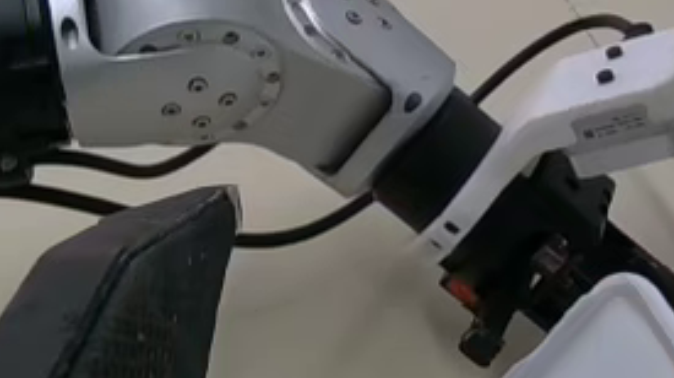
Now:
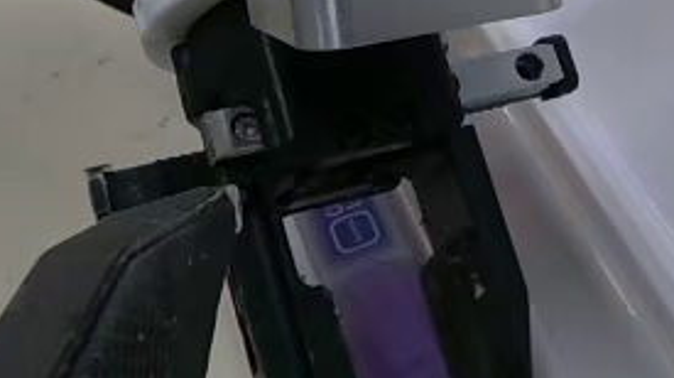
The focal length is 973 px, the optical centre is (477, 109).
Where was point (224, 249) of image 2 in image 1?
on the gripper
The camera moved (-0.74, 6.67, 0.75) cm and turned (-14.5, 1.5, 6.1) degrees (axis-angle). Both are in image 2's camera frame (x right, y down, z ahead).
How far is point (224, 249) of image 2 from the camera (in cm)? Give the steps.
In image 1: it moves with the camera, so can't triangulate
Depth ≈ 9.9 cm
